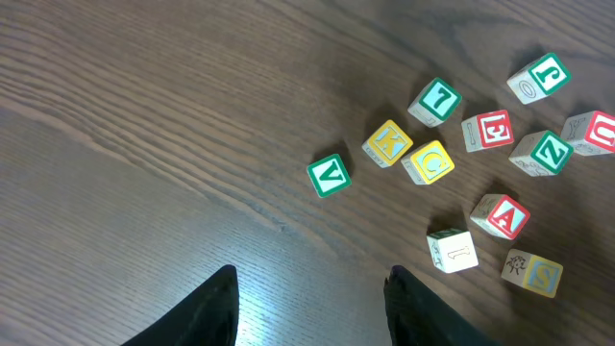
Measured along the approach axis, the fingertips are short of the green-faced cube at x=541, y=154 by 18.1 centimetres.
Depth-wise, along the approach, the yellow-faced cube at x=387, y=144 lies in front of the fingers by 18.4 centimetres.
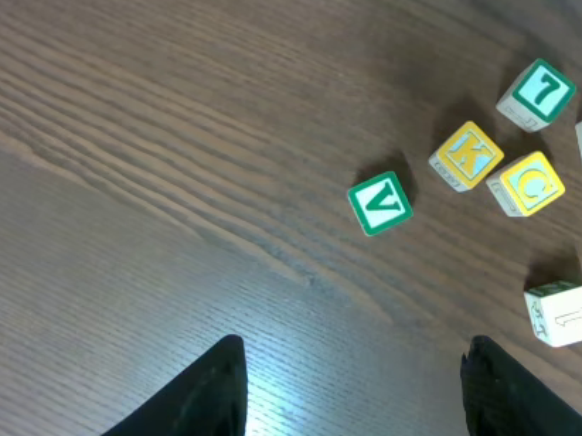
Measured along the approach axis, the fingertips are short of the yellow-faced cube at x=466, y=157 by 18.4 centimetres.
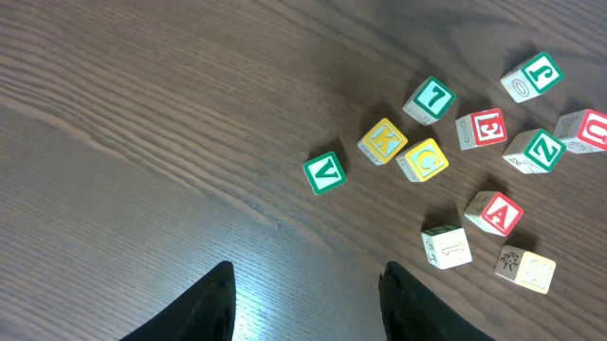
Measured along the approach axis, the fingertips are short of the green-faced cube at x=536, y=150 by 18.2 centimetres.
